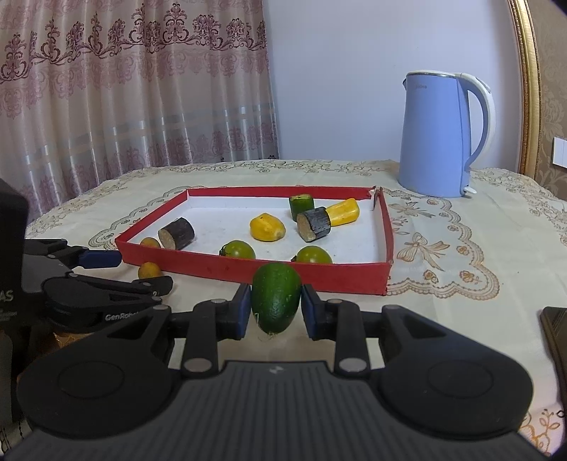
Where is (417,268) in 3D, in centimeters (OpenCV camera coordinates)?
(14.8, 4.6, 24.4)

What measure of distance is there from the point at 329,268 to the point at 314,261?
0.73 inches

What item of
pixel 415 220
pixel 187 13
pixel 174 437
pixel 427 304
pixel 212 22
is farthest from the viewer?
pixel 212 22

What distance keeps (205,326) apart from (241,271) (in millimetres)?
170

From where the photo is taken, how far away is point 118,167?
978mm

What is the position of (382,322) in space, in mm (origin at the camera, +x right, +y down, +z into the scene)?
(37, 34, 82)

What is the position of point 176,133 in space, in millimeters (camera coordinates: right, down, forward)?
(-449, -414, 1097)

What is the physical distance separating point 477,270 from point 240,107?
1.330 metres

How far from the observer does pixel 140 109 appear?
92.2 cm

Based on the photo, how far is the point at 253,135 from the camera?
4.629 ft

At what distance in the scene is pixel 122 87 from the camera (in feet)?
2.824

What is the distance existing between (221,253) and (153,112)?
1.037 meters

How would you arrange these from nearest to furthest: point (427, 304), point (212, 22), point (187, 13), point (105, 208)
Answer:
1. point (427, 304)
2. point (105, 208)
3. point (187, 13)
4. point (212, 22)

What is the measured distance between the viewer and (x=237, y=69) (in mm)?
1204

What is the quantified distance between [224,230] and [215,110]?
104.4cm

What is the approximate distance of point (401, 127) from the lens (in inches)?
41.57

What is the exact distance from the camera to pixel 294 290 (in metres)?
0.133

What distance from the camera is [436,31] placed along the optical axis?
745 millimetres

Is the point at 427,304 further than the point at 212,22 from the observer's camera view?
No

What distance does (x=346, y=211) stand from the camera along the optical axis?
33.4 cm

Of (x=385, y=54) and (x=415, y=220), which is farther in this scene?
(x=385, y=54)

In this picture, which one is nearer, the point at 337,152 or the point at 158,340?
the point at 158,340

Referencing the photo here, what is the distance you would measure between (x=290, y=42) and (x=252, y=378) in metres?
1.496
